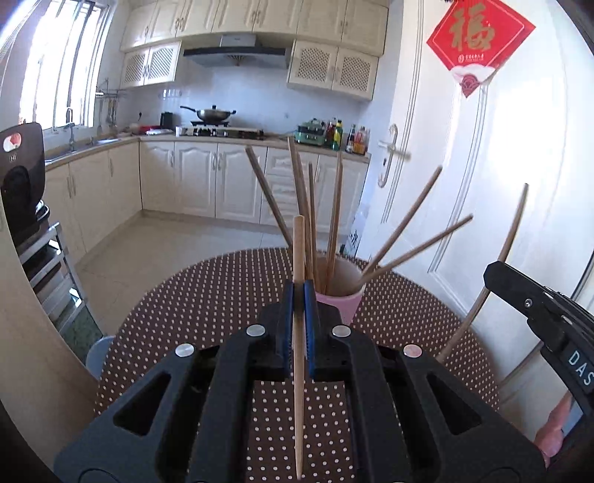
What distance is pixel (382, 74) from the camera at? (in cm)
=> 147 centimeters
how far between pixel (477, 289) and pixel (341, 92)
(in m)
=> 1.83 meters
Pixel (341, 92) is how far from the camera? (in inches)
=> 66 inches
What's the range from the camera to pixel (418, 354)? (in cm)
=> 6 centimeters
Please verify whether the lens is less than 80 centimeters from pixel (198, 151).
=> No
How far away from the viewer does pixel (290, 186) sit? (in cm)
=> 178 centimeters
